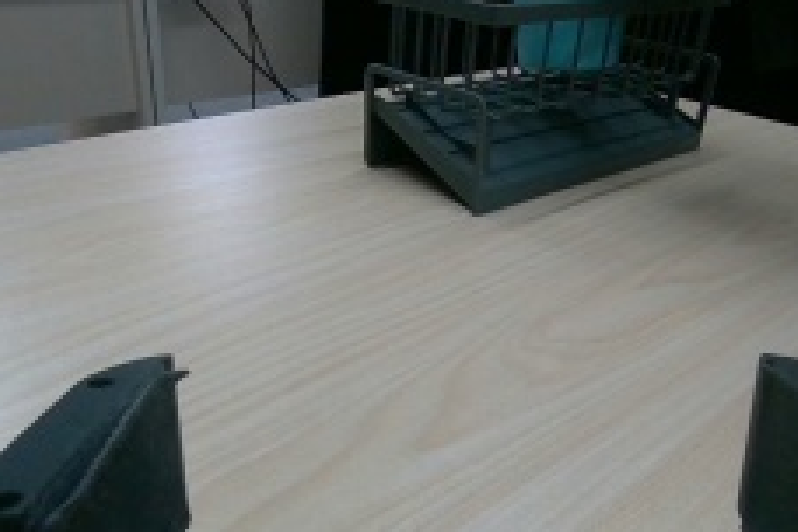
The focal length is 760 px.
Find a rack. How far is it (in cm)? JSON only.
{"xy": [540, 96], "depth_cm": 46.9}
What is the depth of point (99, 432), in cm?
7.9
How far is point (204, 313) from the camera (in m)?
0.303
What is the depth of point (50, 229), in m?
0.363
